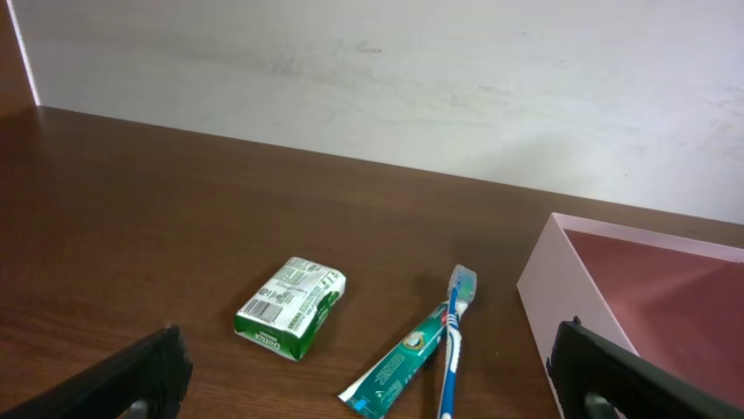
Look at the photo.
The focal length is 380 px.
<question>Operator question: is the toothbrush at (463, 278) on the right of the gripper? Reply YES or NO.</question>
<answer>YES</answer>
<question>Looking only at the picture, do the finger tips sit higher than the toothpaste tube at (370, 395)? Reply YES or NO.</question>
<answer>YES.</answer>
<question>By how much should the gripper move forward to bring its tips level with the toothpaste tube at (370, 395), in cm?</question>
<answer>Something like 10.5 centimeters.</answer>
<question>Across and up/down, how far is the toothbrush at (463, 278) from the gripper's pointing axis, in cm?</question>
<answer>Shift 8.3 centimeters right and 13.6 centimeters down.</answer>
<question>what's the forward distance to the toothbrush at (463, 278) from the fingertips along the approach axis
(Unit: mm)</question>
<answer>The toothbrush at (463, 278): 213 millimeters.</answer>
